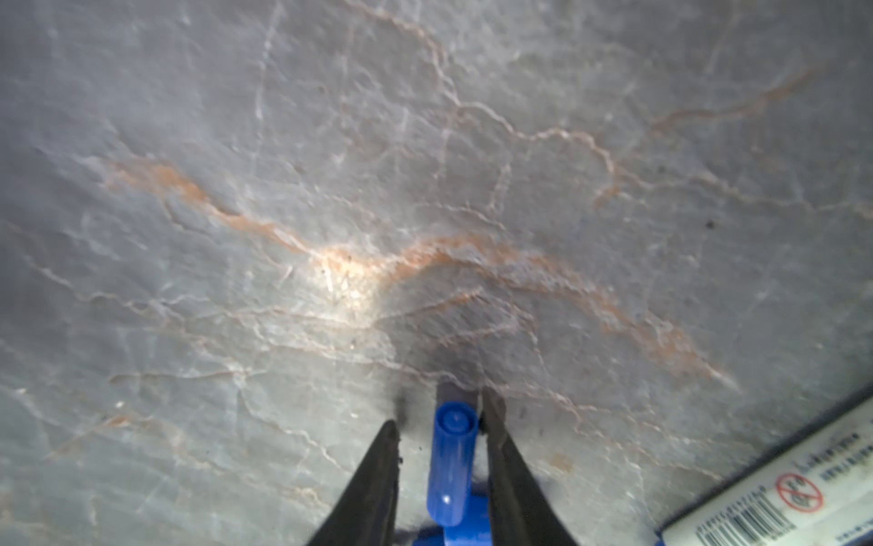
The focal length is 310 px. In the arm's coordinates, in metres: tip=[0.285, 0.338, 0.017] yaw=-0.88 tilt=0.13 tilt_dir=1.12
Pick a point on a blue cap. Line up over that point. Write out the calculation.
Blue cap: pixel (456, 422)
Spot straight below the gripper: (438, 437)
Gap right in the picture ≈ 0.006 m
Gap up in the picture ≈ 0.008 m
Picture right, in the arm's axes = (cos(yaw), sin(yaw)) = (cos(-0.88), sin(-0.88)) = (0.637, -0.771)
Picture up, in the arm's axes = (-sin(yaw), cos(yaw)) = (0.771, 0.637)
Move = gap right · picture right + gap up · picture up = 0.006 · (0.637, -0.771) + 0.008 · (0.771, 0.637) = (0.010, 0.000) m
Target = tip + move = (0.285, 0.338) + (0.010, 0.000) = (0.295, 0.338) m
Distance to move = √(0.010² + 0.000²) = 0.010 m
Lined up to begin with (within 0.02 m)? 0.010 < 0.02, so yes
